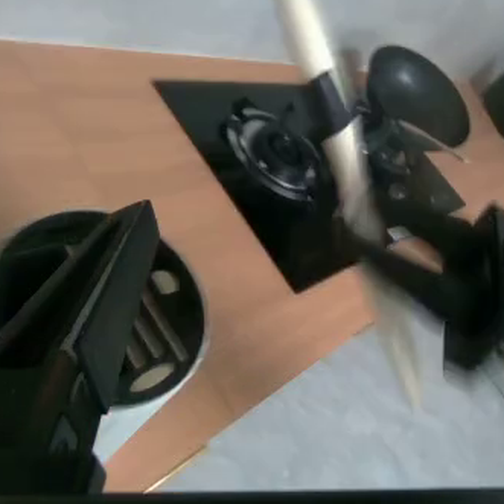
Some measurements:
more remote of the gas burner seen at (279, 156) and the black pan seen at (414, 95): The black pan.
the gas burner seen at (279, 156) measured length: 186 mm.
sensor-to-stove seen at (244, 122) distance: 808 mm.
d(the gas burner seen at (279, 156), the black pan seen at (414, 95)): 425 mm.
